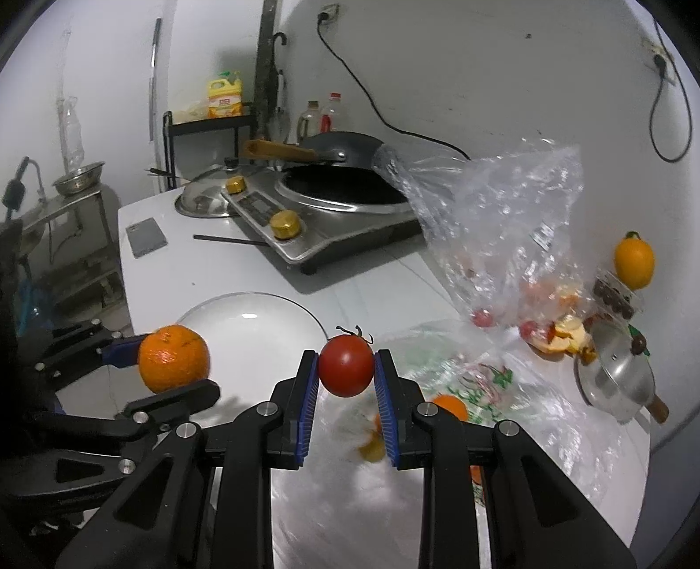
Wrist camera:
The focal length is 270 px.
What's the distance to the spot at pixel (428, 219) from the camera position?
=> 42.0cm or so.
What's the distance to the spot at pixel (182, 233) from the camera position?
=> 47.0cm or so.
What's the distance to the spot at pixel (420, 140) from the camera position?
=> 61.9cm or so.
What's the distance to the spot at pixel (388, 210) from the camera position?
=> 42.0cm or so.
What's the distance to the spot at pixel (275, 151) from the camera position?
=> 32.0cm or so.
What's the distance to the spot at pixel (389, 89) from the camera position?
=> 60.9cm or so.
